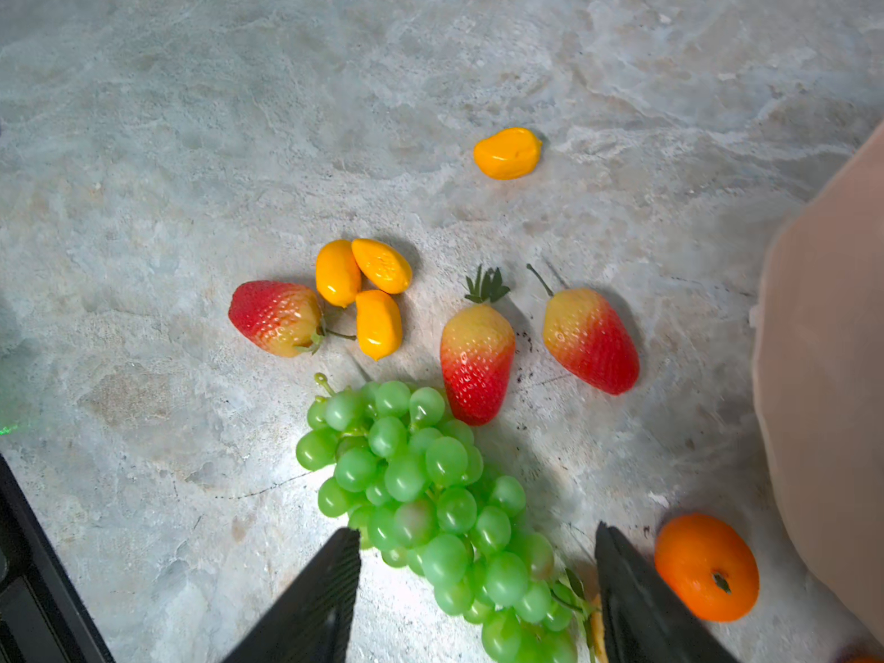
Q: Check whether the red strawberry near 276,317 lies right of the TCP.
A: nope
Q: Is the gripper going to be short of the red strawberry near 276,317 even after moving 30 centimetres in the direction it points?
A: nope
